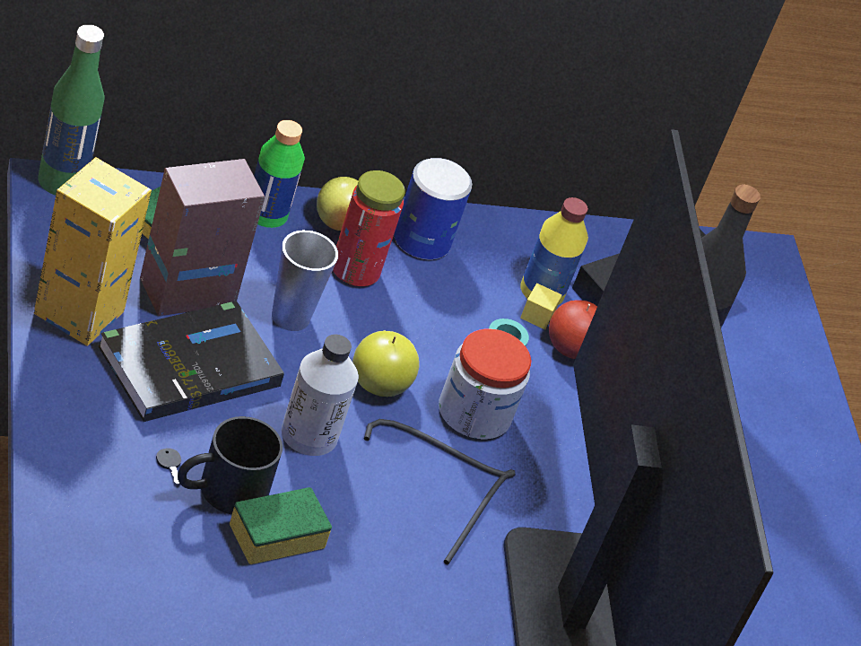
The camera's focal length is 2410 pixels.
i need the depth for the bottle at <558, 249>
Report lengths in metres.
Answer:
It's about 2.92 m away.
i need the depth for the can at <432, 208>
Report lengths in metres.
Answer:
It's about 2.93 m away.
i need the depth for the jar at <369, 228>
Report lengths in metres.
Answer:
It's about 2.85 m away.
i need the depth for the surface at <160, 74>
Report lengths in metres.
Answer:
It's about 3.28 m away.
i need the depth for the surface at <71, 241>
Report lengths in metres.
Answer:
It's about 2.66 m away.
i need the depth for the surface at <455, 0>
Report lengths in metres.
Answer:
It's about 3.25 m away.
